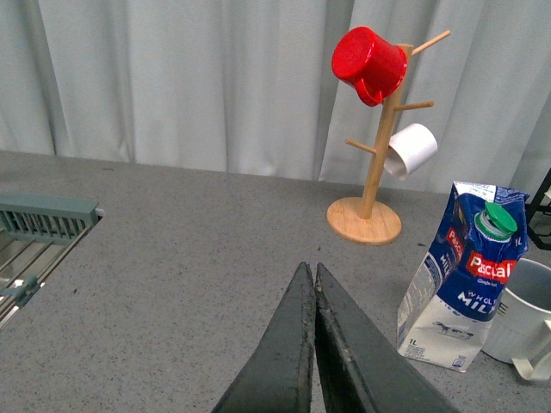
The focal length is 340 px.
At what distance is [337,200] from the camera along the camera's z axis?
2.109 feet

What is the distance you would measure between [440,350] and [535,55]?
510 millimetres

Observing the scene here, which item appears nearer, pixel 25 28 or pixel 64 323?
pixel 64 323

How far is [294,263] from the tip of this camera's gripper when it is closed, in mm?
412

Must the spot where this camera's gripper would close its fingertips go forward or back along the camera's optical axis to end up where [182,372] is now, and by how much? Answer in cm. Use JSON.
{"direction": "forward", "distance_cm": 25.7}

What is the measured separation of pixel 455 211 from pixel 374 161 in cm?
22.6

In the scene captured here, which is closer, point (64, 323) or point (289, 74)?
point (64, 323)

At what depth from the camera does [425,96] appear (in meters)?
0.595

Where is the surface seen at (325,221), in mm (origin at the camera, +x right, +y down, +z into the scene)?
(88, 17, 606)

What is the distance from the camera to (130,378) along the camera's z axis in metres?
0.351

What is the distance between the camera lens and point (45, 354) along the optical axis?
0.367m

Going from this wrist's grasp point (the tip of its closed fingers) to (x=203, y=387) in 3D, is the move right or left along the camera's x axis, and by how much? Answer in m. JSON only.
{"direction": "left", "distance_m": 0.083}

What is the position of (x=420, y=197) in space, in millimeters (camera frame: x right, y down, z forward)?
(296, -29, 696)

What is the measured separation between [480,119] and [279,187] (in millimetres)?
393

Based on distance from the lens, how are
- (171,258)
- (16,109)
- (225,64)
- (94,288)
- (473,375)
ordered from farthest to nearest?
1. (16,109)
2. (225,64)
3. (171,258)
4. (94,288)
5. (473,375)

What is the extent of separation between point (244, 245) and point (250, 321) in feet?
0.478

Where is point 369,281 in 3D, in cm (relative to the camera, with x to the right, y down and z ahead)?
(13.5, 10.0, 48.9)

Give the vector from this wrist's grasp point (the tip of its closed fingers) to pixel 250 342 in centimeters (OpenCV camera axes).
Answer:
(-3.8, 13.1, 29.3)

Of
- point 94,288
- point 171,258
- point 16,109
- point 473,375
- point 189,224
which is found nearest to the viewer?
point 473,375

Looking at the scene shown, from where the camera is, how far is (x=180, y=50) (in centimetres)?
61.0

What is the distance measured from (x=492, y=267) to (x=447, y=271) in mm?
50

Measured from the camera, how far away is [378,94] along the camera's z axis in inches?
17.07

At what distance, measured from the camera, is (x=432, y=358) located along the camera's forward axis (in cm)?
37.7

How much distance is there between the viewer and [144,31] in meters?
0.598

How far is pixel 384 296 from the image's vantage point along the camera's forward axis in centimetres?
46.8

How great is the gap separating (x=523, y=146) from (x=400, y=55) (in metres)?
0.385

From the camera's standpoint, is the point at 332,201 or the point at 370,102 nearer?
the point at 370,102
